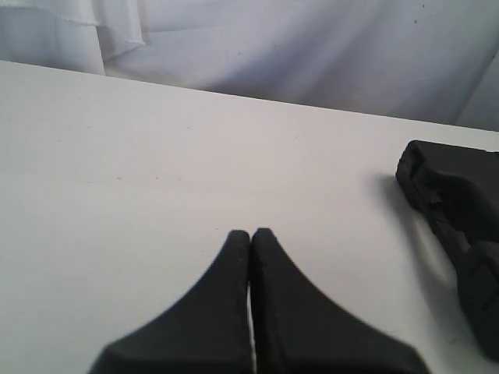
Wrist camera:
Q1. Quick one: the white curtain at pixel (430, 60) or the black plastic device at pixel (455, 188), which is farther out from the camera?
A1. white curtain

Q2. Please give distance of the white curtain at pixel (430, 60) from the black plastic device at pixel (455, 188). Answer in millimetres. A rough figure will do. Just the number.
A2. 504

